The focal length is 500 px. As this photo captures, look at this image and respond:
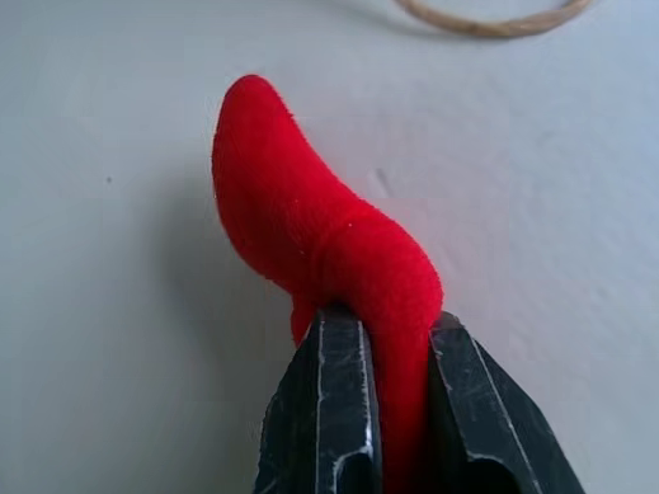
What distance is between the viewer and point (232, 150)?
10.6 cm

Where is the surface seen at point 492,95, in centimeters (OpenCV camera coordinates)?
(4.3, -4.0, 13.1)

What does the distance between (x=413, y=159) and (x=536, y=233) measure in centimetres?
3.5

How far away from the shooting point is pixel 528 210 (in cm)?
11.8

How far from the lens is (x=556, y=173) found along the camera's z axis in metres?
0.12

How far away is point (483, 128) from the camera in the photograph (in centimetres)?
12.8

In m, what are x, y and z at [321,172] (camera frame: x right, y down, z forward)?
(-0.002, -0.015, 0.104)

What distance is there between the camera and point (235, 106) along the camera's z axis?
114 mm

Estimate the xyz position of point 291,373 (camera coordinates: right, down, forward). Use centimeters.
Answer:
(-0.5, 1.7, 6.8)

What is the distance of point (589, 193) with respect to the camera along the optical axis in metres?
0.12

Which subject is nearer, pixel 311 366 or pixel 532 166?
pixel 311 366

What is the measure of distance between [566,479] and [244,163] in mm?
78

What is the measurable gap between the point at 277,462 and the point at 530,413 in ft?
0.11

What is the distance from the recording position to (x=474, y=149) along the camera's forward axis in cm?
12.6

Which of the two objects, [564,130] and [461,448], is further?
[564,130]

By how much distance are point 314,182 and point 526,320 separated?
0.06 metres

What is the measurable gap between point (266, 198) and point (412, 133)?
0.05m

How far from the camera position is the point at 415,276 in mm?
79

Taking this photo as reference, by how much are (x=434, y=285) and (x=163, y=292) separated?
0.08 metres

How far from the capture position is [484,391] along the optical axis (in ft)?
0.22

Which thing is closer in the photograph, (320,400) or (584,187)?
(320,400)
